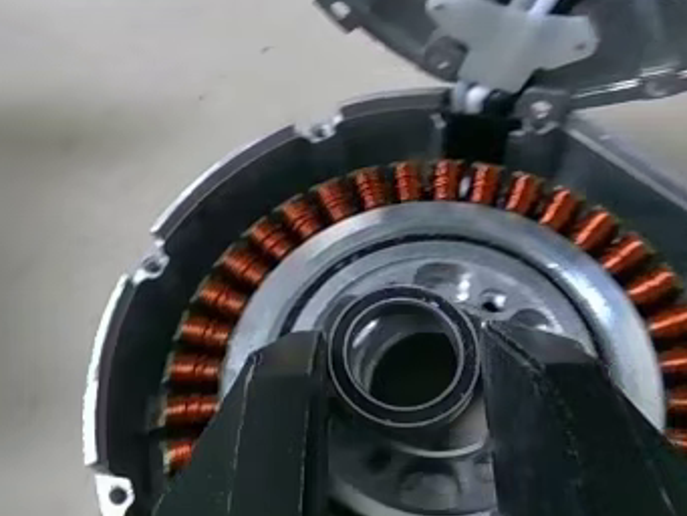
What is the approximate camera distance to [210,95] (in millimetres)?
165

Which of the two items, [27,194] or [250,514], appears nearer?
[250,514]

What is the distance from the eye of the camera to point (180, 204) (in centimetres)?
11.8

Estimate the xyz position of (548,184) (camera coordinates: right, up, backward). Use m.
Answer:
(0.033, 0.012, -0.128)

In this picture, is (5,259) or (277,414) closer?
(277,414)

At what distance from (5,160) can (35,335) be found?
1.70 inches

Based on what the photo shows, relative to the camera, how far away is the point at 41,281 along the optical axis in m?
0.145

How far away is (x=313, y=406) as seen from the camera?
8.0cm

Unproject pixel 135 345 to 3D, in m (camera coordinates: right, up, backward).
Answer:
(-0.030, -0.013, -0.111)

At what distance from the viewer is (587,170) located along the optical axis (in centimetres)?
12.4

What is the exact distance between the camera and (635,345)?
10.9 cm

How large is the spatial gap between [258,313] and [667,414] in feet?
0.192

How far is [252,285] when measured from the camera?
0.119 meters

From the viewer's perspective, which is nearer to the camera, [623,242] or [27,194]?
[623,242]

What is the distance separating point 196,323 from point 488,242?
4.6cm

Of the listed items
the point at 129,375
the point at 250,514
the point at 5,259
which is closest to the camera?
the point at 250,514

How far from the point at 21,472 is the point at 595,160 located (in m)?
0.105

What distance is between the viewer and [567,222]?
122 millimetres

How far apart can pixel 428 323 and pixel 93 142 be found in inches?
3.37

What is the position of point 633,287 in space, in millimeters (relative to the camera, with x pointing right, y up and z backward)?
(42, -4, -115)

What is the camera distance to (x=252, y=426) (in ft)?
0.249

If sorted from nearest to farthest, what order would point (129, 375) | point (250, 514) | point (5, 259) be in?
point (250, 514), point (129, 375), point (5, 259)
